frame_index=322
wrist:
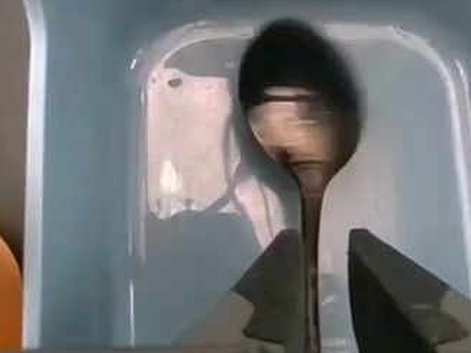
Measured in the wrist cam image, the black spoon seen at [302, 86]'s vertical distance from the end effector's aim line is 3 cm up.
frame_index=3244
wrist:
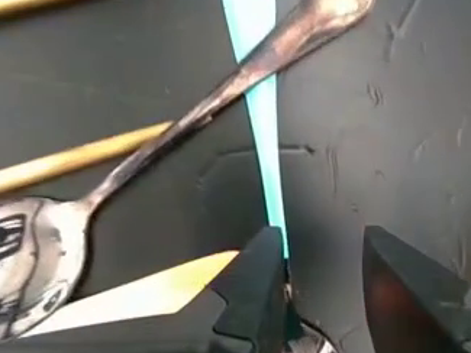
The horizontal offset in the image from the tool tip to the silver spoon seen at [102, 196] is 6 cm left.
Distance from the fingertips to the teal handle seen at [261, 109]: 6 cm.
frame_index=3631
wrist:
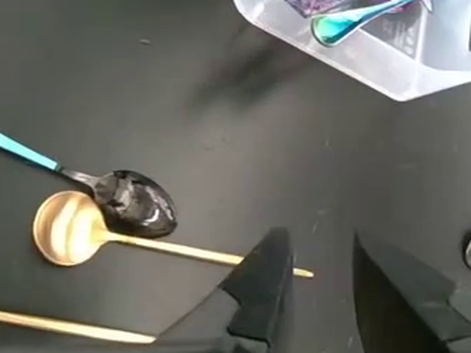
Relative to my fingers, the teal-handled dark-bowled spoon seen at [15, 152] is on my left.
